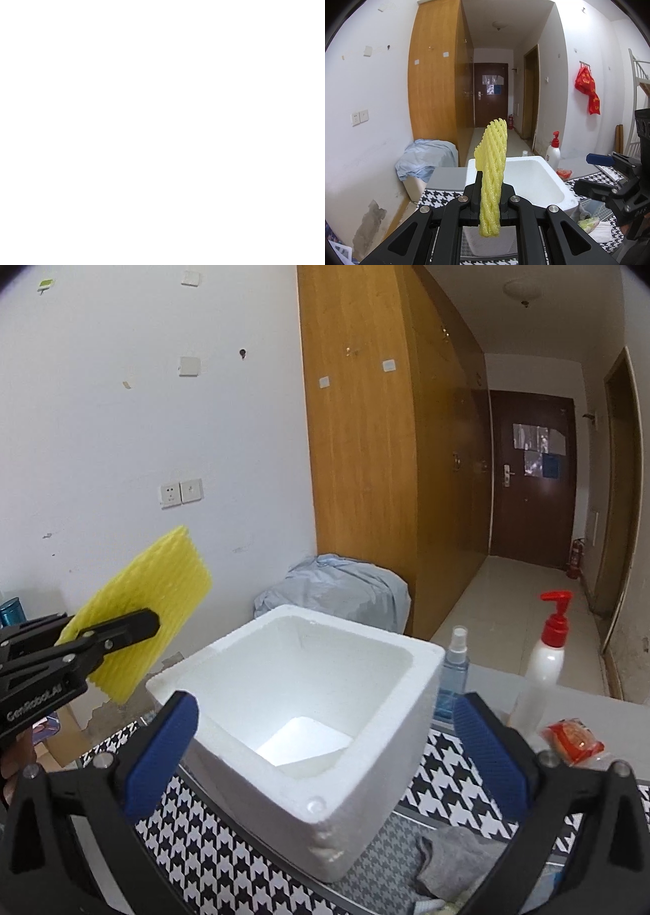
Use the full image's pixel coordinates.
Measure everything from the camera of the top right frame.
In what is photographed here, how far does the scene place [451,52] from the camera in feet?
3.43

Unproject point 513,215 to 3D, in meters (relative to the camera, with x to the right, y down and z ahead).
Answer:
(0.016, 0.047, 0.068)

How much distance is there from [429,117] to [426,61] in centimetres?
66.2

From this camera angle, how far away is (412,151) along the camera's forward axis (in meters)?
1.19

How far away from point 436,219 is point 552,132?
5.908ft

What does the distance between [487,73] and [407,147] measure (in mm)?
3160

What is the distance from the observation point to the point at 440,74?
113.4cm

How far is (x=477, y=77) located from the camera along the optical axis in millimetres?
3412

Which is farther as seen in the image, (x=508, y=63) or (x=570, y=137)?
(x=508, y=63)

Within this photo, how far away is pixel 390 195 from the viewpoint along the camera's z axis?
0.82 meters

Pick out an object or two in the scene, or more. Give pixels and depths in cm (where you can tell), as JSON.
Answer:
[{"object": "blue-covered bin", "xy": [426, 159], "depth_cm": 105.3}, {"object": "yellow foam net sleeve", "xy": [492, 162]}, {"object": "white foam box", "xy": [566, 195], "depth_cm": 16.3}]

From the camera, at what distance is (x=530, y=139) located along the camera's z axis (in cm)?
287.1

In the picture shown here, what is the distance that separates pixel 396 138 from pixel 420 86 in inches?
24.40

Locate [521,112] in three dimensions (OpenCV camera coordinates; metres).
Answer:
(0.816, -0.735, 2.975)

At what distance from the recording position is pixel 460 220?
0.06 m

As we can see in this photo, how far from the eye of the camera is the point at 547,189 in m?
0.22

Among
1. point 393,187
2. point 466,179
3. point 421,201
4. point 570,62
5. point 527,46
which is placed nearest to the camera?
point 466,179

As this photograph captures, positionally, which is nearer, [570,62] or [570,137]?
[570,62]
